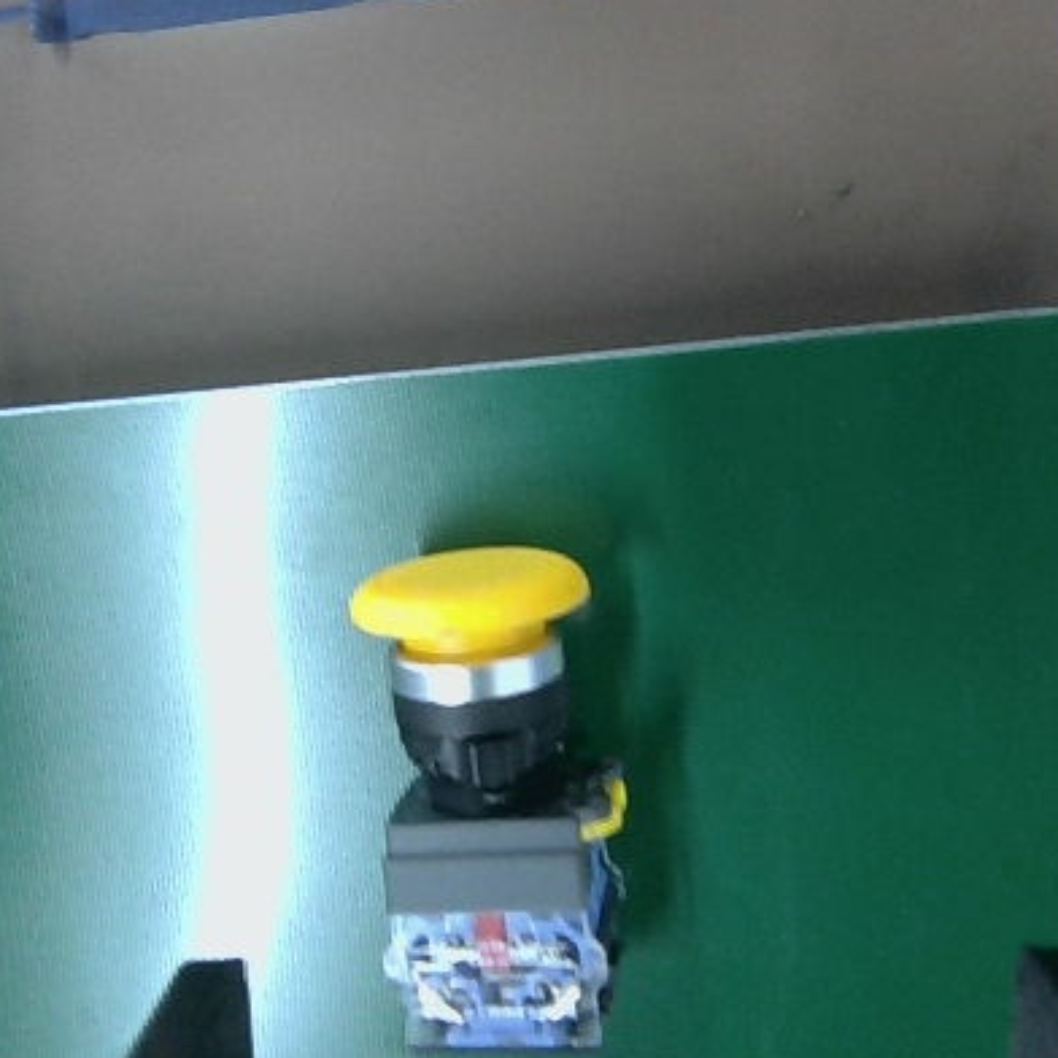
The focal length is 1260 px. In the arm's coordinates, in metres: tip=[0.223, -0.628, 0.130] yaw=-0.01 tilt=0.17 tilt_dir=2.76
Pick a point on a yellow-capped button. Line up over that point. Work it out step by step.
Yellow-capped button: at (481, 603)
Going straight down, the gripper lands at: (656, 830)
Error right in the image ~ -0.025 m
Error up in the image ~ 0.044 m
Image right, in the arm's axes = (cos(yaw), sin(yaw)) = (cos(-0.01), sin(-0.01)) = (1.000, -0.010)
Image up, in the arm's axes = (-sin(yaw), cos(yaw)) = (0.010, 1.000)
Move = error right * image right + error up * image up = -0.025 * (1.000, -0.010) + 0.044 * (0.010, 1.000) = (-0.025, 0.044) m
Goal = tip + move = (0.223, -0.628) + (-0.025, 0.044) = (0.198, -0.584) m
Distance to move = sqrt((-0.025)**2 + 0.044**2) = 0.051 m
Lined up already (within 0.02 m)? 0.051 >= 0.02, so no
